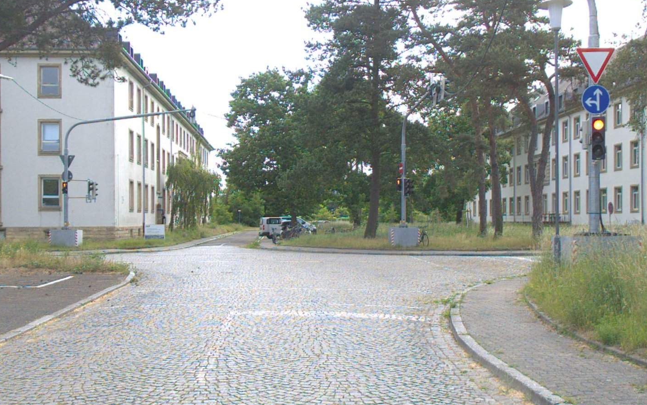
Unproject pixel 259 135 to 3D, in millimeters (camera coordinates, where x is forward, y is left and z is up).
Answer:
(55251, 4844, 4777)

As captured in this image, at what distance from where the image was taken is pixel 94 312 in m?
13.0

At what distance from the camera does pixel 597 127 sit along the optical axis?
6874 centimetres

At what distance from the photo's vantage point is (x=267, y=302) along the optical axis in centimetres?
1399

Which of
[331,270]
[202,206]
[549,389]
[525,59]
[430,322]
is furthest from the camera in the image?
[202,206]

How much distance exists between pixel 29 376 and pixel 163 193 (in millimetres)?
61138

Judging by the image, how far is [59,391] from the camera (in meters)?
6.80

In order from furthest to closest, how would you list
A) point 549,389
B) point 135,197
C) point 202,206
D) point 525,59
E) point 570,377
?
point 202,206
point 135,197
point 525,59
point 570,377
point 549,389

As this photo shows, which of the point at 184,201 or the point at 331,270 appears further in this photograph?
the point at 184,201

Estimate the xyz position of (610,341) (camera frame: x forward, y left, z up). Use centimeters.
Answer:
(836, -324, -149)

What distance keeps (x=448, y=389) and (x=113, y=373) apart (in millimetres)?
3420

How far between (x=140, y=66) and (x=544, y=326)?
5451 cm

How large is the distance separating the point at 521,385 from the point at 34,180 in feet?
150

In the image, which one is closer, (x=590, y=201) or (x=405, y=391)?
(x=405, y=391)

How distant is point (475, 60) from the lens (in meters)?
35.9

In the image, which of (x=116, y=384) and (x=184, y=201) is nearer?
(x=116, y=384)

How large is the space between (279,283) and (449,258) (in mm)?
13338

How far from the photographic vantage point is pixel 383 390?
22.5 feet

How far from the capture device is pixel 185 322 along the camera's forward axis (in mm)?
11224

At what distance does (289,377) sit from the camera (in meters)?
7.39

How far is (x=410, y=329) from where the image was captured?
11.1m

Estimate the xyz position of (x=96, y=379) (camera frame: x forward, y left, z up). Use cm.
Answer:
(732, 228, -169)

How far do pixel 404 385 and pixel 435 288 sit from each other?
10.5 metres
